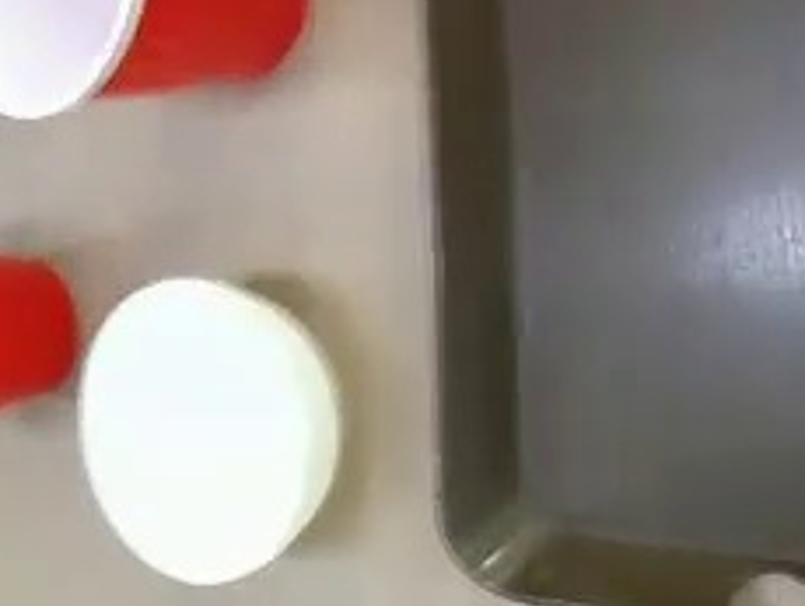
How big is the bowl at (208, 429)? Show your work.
Real size ≈ 11.3 cm
Edge pixels: (210, 278), (210, 583)
Size in pixels = 583 − 278 = 305 px
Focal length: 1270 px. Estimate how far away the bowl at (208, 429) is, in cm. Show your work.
Distance from the camera = focal length × real size / size in pixels = 1270 × 11.3 / 305 = 47.1 cm
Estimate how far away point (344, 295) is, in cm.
47.5
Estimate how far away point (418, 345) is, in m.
0.458
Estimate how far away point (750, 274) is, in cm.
36.9
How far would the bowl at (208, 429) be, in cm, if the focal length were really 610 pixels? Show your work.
Distance from the camera = focal length × real size / size in pixels = 610 × 11.3 / 305 = 22.6 cm
